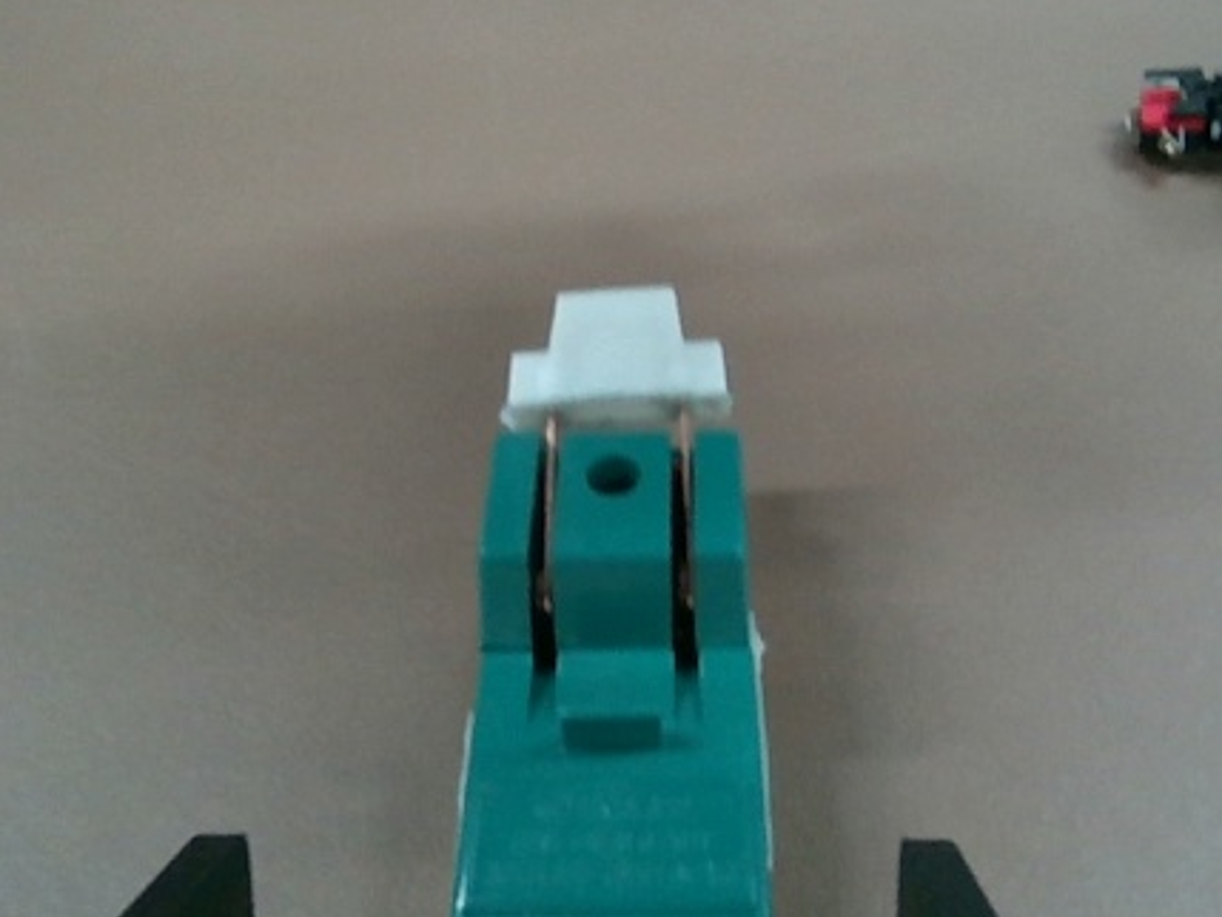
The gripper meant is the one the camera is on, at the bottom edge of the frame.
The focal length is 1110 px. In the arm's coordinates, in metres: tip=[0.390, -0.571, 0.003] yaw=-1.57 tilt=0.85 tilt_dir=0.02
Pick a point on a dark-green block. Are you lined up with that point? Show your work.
Dark-green block: pixel (611, 872)
Going straight down, the gripper lands at: (574, 902)
Gap right in the picture: about 0.007 m
Gap up in the picture: about -0.004 m
Picture right, in the arm's axes = (cos(yaw), sin(yaw)) = (cos(-1.57), sin(-1.57)) = (0.001, -1.000)
Picture up, in the arm's axes = (-sin(yaw), cos(yaw)) = (1.000, 0.001)
Move = gap right * picture right + gap up * picture up = 0.007 * (0.001, -1.000) + (-0.004) * (1.000, 0.001) = (-0.004, -0.007) m
Target = tip + move = (0.390, -0.571) + (-0.004, -0.007) = (0.386, -0.578) m
Distance to move = sqrt((-0.004)^2 + (-0.007)^2) = 0.008 m
Lined up (within 0.02 m)? 0.008 < 0.02, so yes
